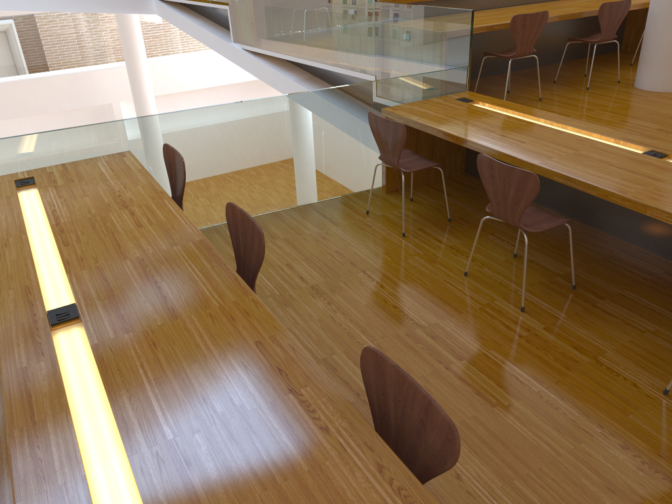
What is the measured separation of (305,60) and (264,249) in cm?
426

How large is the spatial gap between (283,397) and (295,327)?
1300mm

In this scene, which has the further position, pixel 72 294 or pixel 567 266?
pixel 567 266

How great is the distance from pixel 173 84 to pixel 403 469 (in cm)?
1394

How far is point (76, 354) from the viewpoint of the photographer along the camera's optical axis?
1.71m

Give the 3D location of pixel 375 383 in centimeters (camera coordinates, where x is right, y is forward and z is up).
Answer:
(10, 151, -34)

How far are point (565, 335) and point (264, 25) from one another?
16.7 feet

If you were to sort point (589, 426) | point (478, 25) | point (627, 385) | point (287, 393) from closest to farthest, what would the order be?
1. point (287, 393)
2. point (589, 426)
3. point (627, 385)
4. point (478, 25)

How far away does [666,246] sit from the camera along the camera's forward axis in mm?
3163

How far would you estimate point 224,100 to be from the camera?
49.4ft

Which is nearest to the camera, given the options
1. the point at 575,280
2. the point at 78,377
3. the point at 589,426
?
the point at 78,377

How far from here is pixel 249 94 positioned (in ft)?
50.3

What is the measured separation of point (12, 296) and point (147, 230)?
0.58 metres

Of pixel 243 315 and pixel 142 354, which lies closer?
pixel 142 354

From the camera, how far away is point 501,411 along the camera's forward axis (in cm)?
223

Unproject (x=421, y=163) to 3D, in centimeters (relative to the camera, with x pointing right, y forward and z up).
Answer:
(53, 360, 55)

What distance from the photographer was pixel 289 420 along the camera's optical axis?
1.41m

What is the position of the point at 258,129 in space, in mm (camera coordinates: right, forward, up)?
(-486, 3669, 772)

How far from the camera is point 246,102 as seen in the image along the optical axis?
11.7 ft

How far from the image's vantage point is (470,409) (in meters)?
2.25

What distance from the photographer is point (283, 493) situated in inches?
48.1

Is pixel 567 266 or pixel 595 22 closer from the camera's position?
pixel 567 266

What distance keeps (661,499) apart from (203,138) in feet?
9.52
